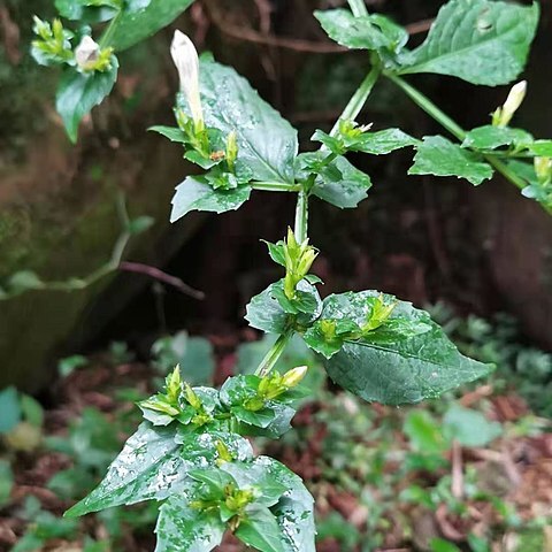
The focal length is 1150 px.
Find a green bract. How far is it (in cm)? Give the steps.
Position in the image: (83, 94)
Edges: (62, 119), (114, 56)
Size in pixels = sqrt((114 - 62)^2 + (119 - 56)^2) = 82 px
True size: about 2.9 cm
Distance = focal length * true size / size in pixels = 1150 * 2.9 / 82 = 40.7 cm
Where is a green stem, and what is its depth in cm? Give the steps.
Position in the image: (429, 107)
Edges: (386, 75), (465, 137)
Size in pixels = sqrt((465 - 386)^2 + (137 - 75)^2) = 100 px
True size: about 3.8 cm
Distance = focal length * true size / size in pixels = 1150 * 3.8 / 100 = 43.7 cm
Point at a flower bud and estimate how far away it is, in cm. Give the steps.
Position in the image: (188, 75)
Edges: (178, 31), (200, 130)
Size in pixels = sqrt((200 - 178)^2 + (130 - 31)^2) = 101 px
True size: about 3.4 cm
Distance = focal length * true size / size in pixels = 1150 * 3.4 / 101 = 38.7 cm
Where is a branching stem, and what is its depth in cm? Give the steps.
Position in the image: (274, 353)
Edges: (259, 376), (291, 328)
Size in pixels = sqrt((291 - 259)^2 + (376 - 328)^2) = 58 px
True size: about 1.8 cm
Distance = focal length * true size / size in pixels = 1150 * 1.8 / 58 = 35.7 cm
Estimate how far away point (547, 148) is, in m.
0.392
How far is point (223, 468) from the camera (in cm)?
32.0
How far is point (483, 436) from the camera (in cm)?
65.2
